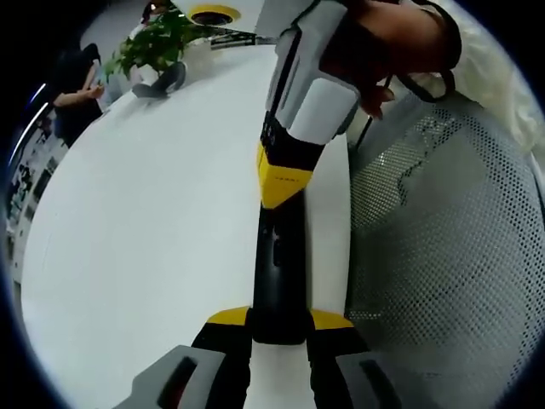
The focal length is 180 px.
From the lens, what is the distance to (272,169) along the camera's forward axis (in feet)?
0.31

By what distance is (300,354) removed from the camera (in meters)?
0.11

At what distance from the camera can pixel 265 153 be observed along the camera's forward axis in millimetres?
102

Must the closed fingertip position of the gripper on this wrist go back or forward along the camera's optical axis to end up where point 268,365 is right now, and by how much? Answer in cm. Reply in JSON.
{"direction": "back", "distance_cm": 2.0}

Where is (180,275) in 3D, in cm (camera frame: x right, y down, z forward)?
(-9.0, 5.0, 13.5)

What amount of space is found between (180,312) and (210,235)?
0.249 ft

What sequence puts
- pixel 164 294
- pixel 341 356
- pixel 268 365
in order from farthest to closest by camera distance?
pixel 164 294 → pixel 268 365 → pixel 341 356

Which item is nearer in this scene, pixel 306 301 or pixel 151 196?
pixel 306 301

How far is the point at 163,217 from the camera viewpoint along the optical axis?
162mm

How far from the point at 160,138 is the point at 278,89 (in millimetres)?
254

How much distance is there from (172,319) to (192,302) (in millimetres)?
27

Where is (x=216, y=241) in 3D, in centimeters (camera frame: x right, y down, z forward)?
(-5.8, 2.1, 15.2)

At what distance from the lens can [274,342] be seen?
0.10 metres

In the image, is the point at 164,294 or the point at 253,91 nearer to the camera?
the point at 164,294

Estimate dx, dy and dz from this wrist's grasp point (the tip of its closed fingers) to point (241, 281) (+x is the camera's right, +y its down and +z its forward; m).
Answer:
(-0.030, 0.000, 0.013)

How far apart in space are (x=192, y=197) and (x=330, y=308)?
17.1 centimetres

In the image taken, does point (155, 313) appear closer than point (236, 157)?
Yes

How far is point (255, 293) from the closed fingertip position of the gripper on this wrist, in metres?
0.02

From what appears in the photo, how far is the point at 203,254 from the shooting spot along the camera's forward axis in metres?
0.15

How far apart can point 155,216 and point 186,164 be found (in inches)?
3.00

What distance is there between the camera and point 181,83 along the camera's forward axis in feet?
1.18

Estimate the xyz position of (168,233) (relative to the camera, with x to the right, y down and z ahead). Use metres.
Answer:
(-0.113, 0.015, 0.154)

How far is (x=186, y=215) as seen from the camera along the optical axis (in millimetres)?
164

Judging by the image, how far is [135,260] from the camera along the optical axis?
0.452 feet

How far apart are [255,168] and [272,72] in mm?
409

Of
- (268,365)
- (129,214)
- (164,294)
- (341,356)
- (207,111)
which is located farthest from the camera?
(207,111)

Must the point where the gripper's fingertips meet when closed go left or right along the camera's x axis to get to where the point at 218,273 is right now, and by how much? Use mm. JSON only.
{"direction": "left", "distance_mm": 50}
